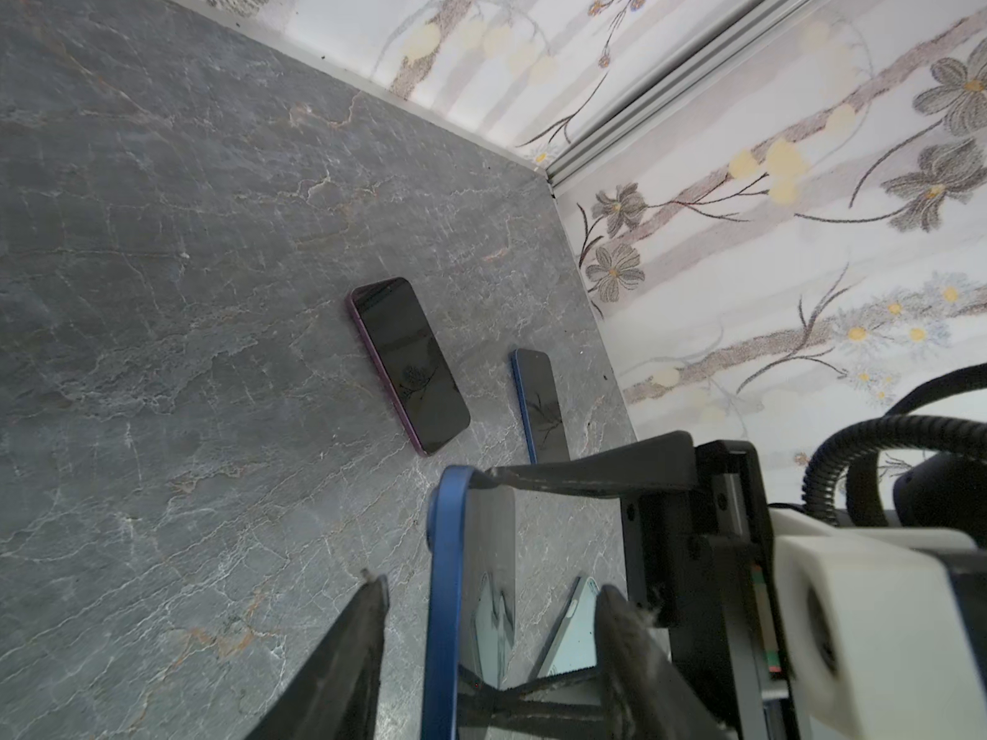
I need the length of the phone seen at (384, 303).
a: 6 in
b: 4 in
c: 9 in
a
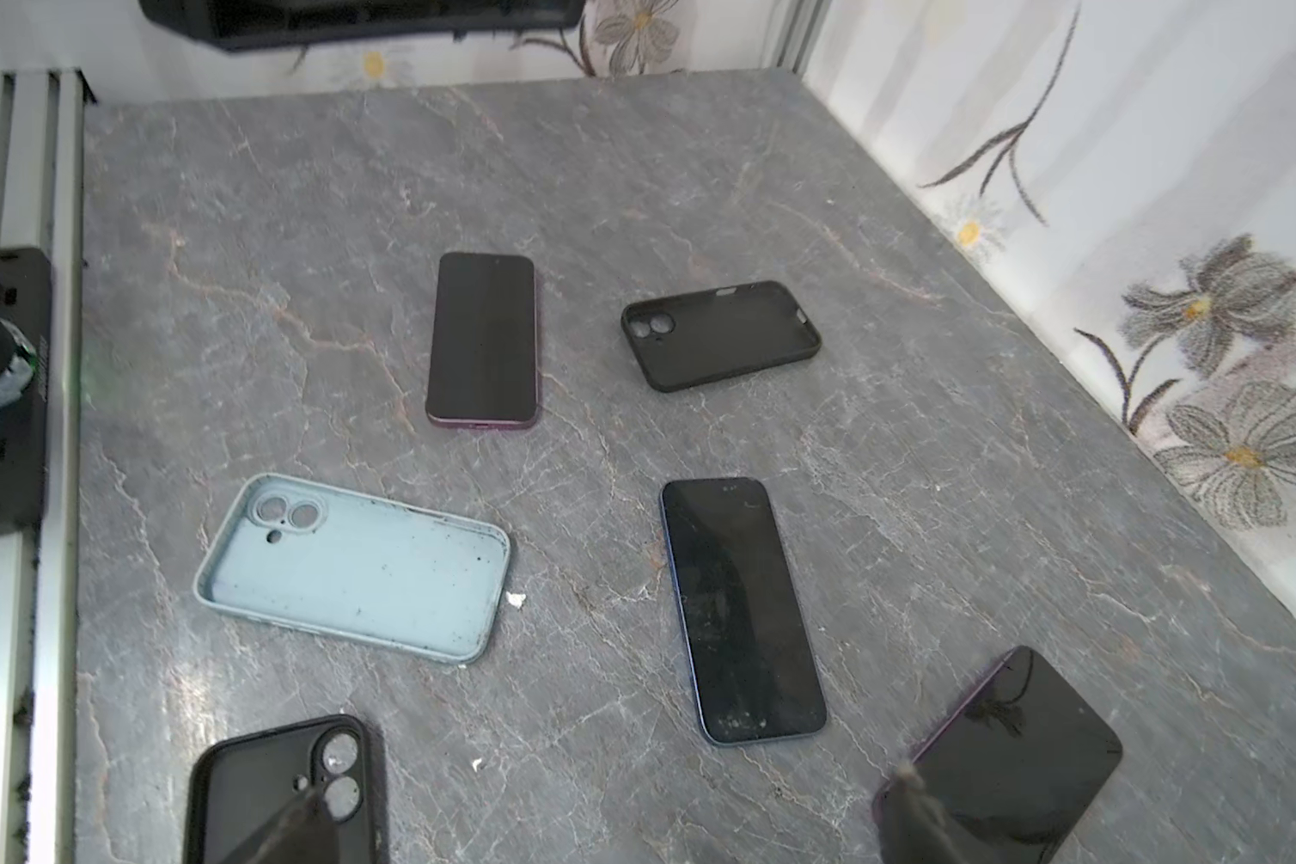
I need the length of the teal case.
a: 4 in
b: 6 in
b
